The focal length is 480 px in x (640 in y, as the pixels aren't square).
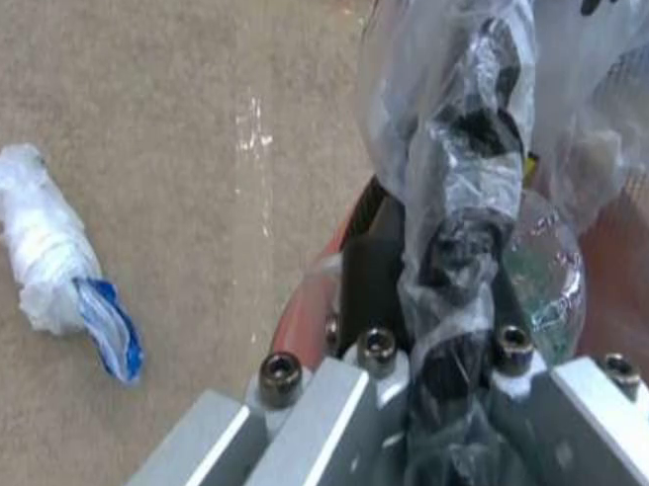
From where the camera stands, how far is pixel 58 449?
42.7cm

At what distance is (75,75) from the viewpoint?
0.539 m

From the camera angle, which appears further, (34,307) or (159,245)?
(159,245)

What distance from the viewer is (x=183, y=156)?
1.774ft

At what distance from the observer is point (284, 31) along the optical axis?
2.072ft

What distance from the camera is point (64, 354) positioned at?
1.479ft

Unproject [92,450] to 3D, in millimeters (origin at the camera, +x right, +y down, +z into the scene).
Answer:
(-193, 131, 433)

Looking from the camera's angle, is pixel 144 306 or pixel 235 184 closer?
pixel 144 306

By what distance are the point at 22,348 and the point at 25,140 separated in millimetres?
158

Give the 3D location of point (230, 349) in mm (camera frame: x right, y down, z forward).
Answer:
(-89, 77, 488)

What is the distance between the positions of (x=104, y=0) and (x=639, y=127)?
1.890ft

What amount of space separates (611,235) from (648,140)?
0.099 ft

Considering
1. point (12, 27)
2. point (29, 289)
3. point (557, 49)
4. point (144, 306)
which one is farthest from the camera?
point (12, 27)

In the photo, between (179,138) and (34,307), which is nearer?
(34,307)

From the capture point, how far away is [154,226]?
508mm

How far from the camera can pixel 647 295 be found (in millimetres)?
182

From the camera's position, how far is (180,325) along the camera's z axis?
0.484 meters

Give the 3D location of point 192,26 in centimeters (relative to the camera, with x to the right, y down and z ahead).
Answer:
(-15.5, -19.6, 59.8)

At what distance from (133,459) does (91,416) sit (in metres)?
0.045

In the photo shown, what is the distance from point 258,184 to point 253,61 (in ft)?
0.422

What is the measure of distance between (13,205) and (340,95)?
14.23 inches

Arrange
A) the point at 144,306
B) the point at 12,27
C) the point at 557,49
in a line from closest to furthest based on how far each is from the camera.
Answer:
1. the point at 557,49
2. the point at 144,306
3. the point at 12,27

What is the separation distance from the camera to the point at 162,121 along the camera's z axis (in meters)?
0.548
